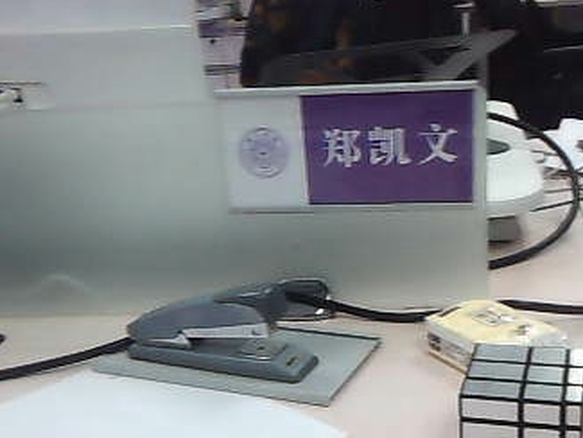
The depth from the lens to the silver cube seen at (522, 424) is 37 cm.
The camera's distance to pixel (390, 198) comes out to 59 cm.
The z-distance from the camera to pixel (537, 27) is 340 cm.
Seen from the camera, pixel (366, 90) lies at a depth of 56 cm.
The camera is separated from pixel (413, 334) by 57 cm.
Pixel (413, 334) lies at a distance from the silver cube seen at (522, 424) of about 20 cm.
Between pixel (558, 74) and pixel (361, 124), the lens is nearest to pixel (361, 124).
